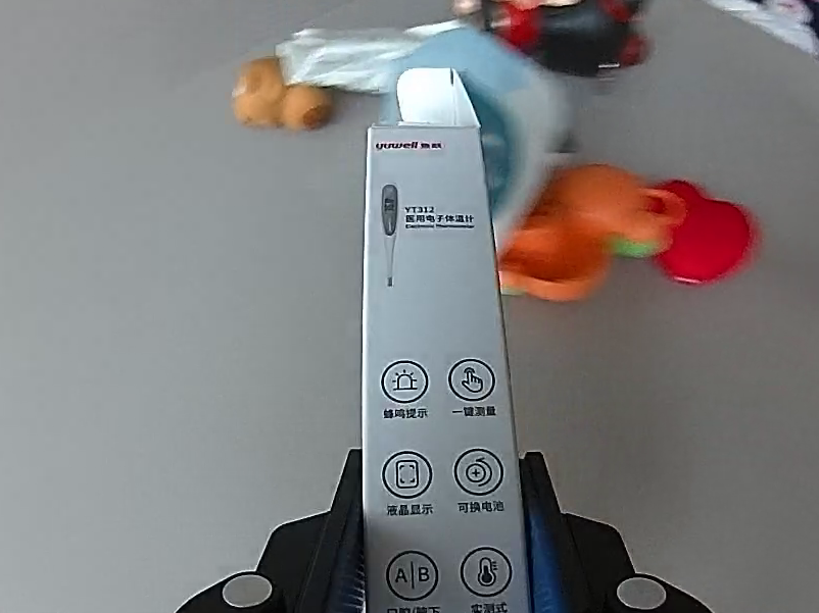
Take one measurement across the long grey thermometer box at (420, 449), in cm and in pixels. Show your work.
Physical size ≈ 2.5 cm
Endpoints: (363, 453), (514, 443)
Size in pixels = √((514 - 363)² + (453 - 443)²) = 151 px
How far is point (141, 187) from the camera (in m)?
0.261
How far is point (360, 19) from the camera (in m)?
0.349
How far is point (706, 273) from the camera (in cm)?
22.8
